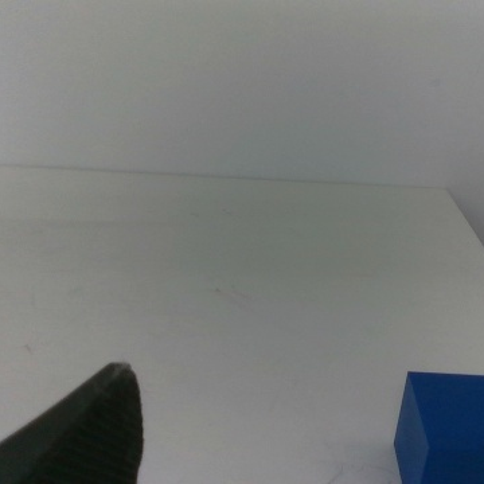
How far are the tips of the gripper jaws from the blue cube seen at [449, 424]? About 169 millimeters straight-line.
